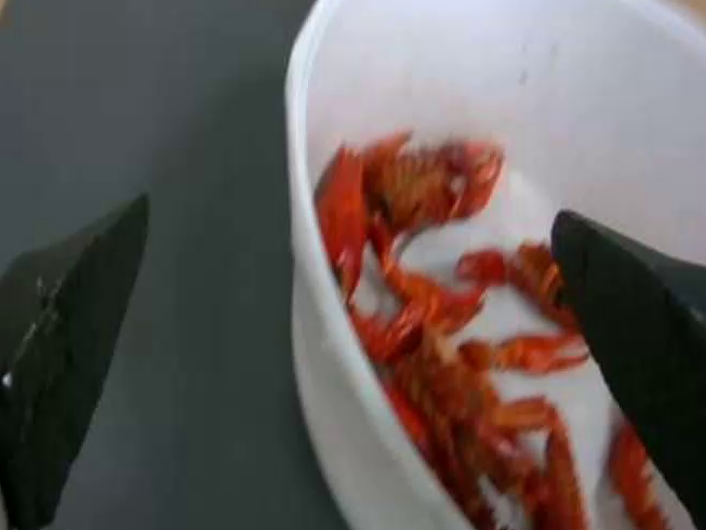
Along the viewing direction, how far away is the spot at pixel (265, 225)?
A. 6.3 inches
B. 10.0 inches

B

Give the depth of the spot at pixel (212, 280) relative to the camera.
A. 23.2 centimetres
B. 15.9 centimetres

A

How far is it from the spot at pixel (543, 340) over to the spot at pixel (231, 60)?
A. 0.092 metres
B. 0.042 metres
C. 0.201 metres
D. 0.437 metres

C

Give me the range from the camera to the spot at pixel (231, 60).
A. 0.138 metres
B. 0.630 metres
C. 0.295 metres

C

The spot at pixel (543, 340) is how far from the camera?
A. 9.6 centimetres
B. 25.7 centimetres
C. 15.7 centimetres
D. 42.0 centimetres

B

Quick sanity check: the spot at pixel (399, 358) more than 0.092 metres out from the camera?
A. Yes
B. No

A

